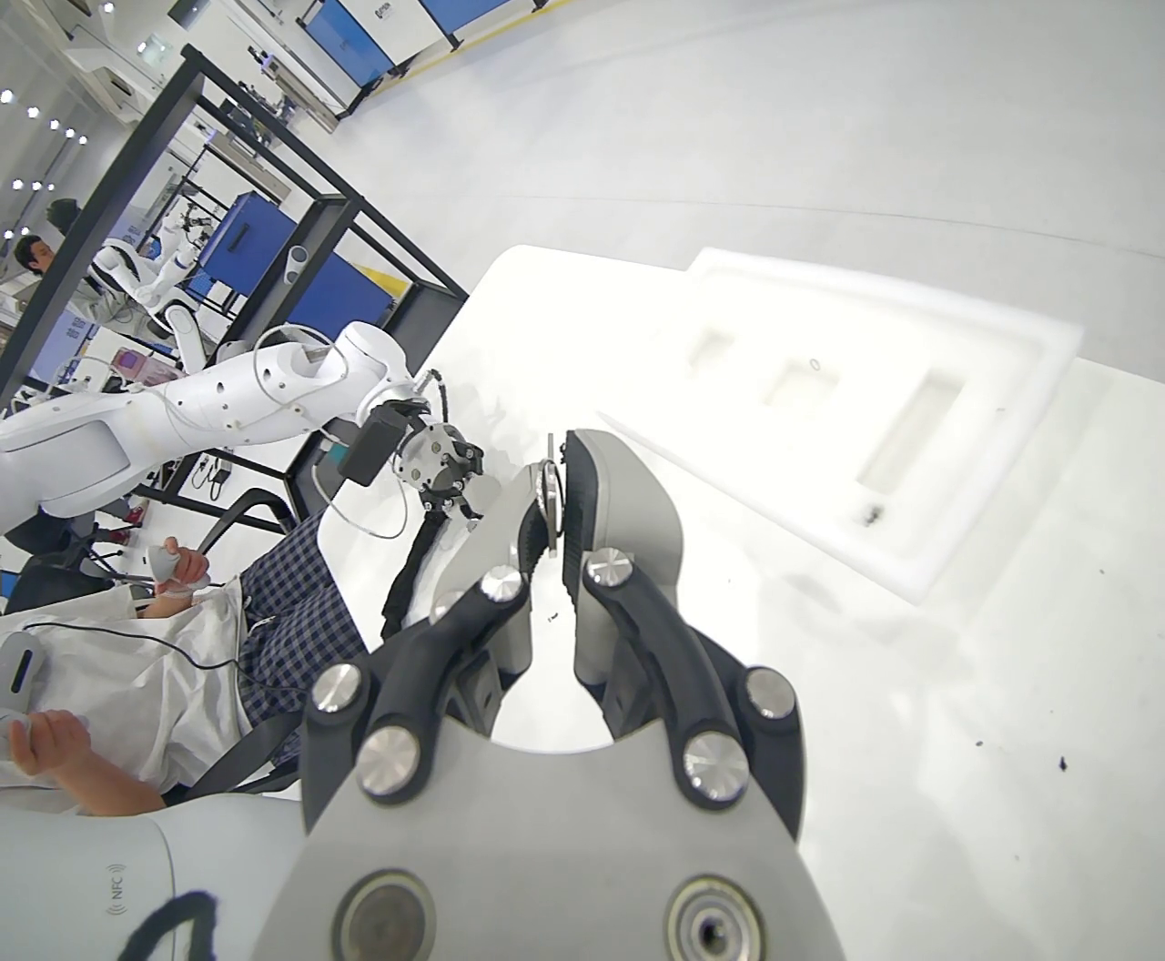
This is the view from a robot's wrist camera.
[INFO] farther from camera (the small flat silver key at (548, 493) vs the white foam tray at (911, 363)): The white foam tray.
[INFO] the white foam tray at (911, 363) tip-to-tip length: 0.30 meters.
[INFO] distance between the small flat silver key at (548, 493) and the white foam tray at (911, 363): 0.33 meters.
